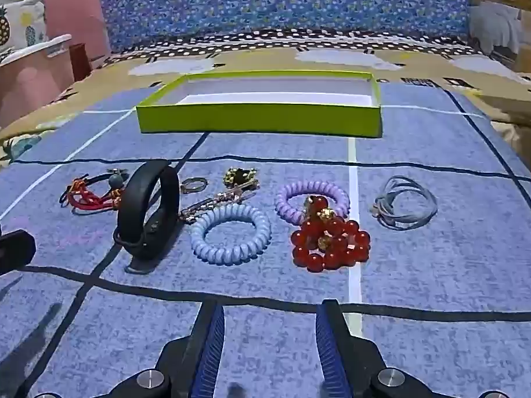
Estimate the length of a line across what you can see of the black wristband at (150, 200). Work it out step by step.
Physical span: about 6.4 cm
Edges: (138, 258), (160, 159)
Span in pixels = sqrt((160 - 138)^2 + (258 - 159)^2) = 101 px
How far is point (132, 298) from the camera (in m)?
0.19
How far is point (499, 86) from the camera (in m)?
0.80
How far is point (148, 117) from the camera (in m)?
0.39
